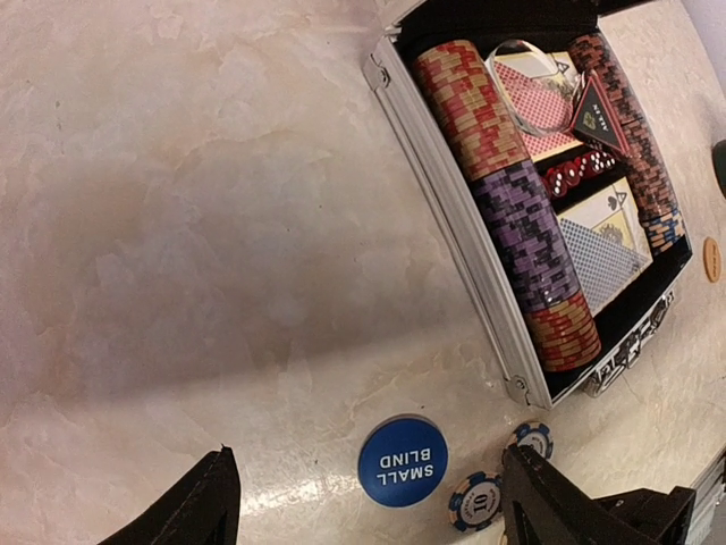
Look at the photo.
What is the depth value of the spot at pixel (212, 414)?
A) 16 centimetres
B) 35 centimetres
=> A
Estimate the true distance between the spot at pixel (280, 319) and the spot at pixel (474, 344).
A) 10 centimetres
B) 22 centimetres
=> A
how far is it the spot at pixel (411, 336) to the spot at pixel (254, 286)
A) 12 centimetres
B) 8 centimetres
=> B
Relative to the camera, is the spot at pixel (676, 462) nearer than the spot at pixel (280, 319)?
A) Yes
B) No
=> B
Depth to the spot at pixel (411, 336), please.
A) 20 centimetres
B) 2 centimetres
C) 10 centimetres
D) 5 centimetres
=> A
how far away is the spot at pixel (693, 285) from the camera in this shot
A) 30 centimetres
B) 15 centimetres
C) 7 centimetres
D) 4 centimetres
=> A
